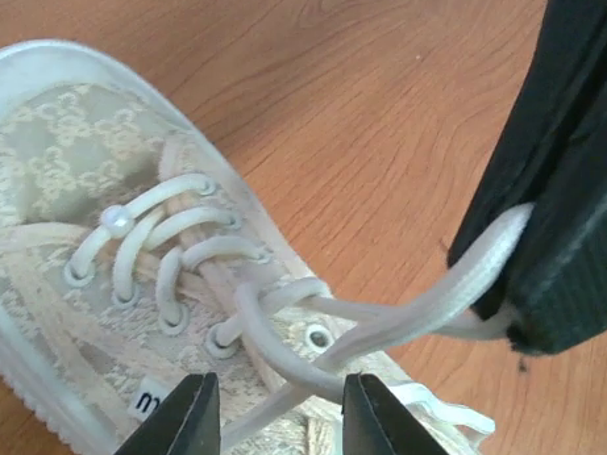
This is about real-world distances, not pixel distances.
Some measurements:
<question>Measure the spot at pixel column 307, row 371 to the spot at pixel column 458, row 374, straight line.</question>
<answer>I get 15.9 cm.</answer>
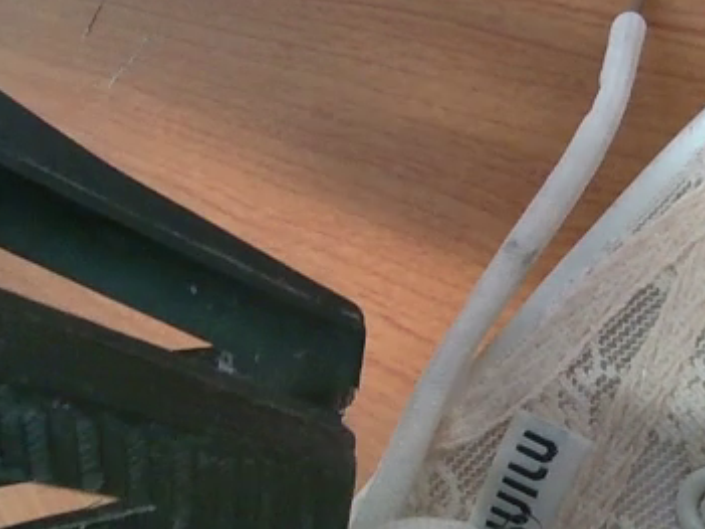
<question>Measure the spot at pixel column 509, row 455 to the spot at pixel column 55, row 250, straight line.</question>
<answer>I get 5.6 cm.</answer>
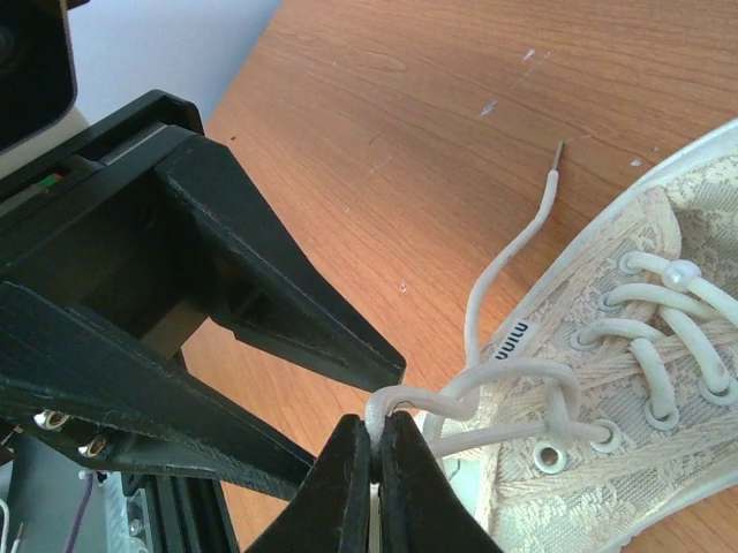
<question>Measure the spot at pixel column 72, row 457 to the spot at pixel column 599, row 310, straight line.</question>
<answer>I get 16.5 cm.</answer>
